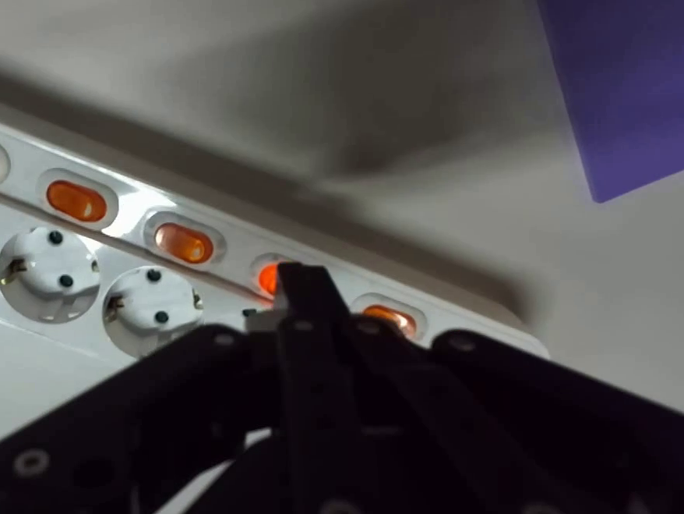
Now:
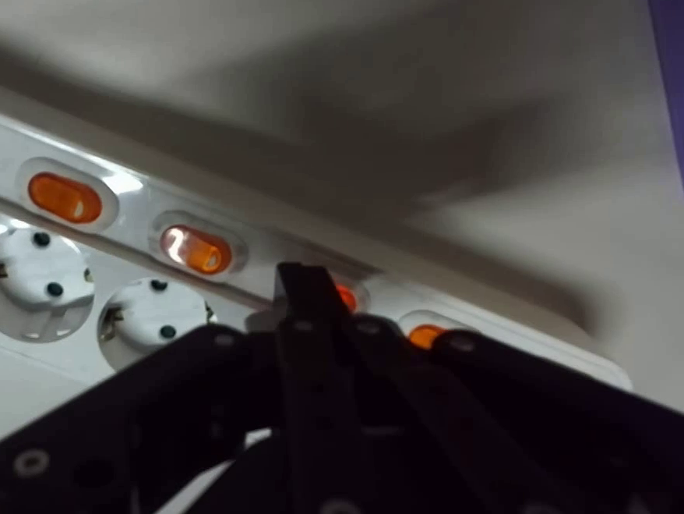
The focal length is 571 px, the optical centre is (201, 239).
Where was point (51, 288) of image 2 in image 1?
[63, 279]
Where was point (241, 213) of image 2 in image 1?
[220, 212]
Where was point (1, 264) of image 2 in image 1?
[21, 259]
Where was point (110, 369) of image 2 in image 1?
[113, 348]
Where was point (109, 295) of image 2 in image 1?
[112, 283]
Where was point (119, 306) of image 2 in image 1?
[120, 295]
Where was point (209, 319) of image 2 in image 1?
[197, 306]
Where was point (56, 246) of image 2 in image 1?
[68, 243]
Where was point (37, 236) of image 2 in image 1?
[51, 235]
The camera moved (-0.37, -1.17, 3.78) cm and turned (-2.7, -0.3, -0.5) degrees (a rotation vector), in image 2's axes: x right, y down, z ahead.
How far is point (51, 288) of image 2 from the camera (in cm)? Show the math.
Match in image 1: (63, 279)
Lens distortion: small
Without the rotation = (63, 279) rotated by (2.7, 0.3, 0.5) degrees = (66, 251)
Shift in y = 251 - 288 = -37 px
Pixels from centre = 251 - 239 = 12 px
Depth = (focal length * move down - pixels from centre * move ahead) / shift = (571 * (-1.17) - 12 * 3.78) / (-37) = (-668.07 - 45.36) / (-37) = -713.43 / (-37) = 19.3 cm
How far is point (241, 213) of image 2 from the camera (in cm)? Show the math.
Match in image 1: (220, 212)
Lens distortion: small
Without the rotation = (220, 212) rotated by (2.7, 0.3, 0.5) degrees = (223, 185)
Shift in y = 185 - 213 = -28 px
Pixels from centre = 185 - 239 = -54 px
Depth = (focal length * move down - pixels from centre * move ahead) / shift = (571 * (-1.17) - (-54) * 3.78) / (-28) = (-668.07 - (-204.12)) / (-28) = -463.95 / (-28) = 16.6 cm
